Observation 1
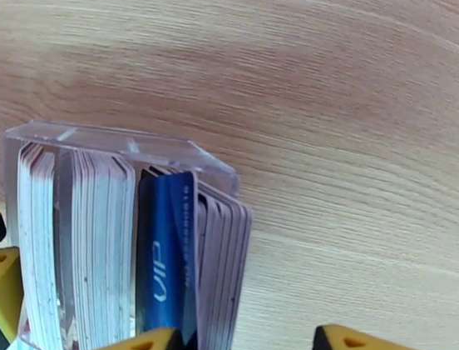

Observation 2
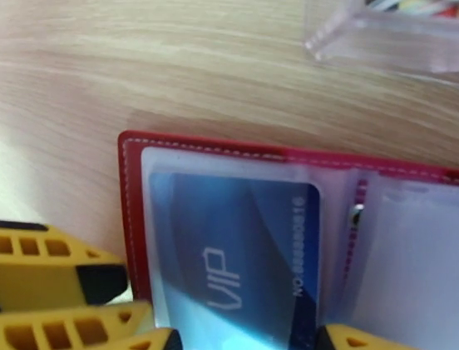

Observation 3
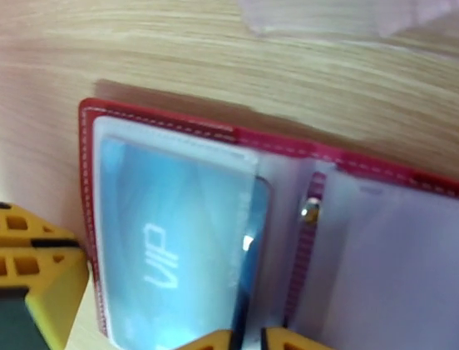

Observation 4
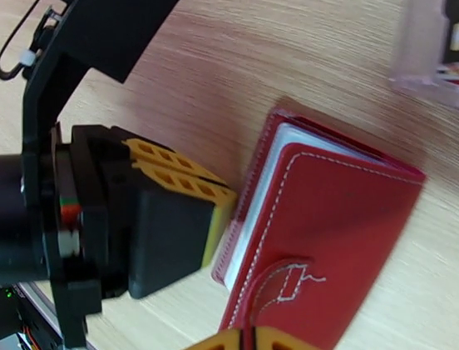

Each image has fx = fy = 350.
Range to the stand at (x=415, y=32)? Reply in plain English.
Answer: The depth is 13.2 centimeters.
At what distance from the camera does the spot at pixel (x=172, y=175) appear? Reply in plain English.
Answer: That's 15.3 centimeters.
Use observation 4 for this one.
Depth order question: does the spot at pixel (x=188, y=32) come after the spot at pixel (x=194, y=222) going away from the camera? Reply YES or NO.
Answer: YES
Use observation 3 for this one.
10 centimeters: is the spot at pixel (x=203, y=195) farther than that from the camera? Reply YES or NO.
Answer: NO
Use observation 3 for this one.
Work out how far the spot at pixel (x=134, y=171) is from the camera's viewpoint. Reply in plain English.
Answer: Roughly 9.6 centimeters.
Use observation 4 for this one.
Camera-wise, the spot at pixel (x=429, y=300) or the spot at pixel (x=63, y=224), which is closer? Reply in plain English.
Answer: The spot at pixel (x=63, y=224) is closer.
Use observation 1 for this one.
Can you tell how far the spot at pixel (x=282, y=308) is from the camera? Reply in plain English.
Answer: The depth is 17.7 centimeters.
